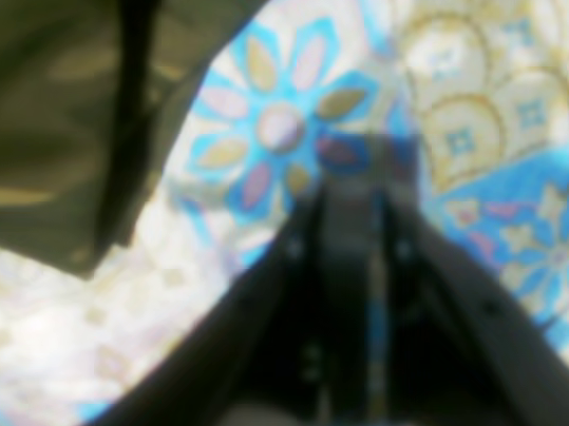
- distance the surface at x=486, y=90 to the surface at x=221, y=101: 9 centimetres
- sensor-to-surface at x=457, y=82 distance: 20 centimetres
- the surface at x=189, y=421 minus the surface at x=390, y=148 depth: -14 centimetres
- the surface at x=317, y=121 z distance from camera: 20 centimetres
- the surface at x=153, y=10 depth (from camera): 19 centimetres
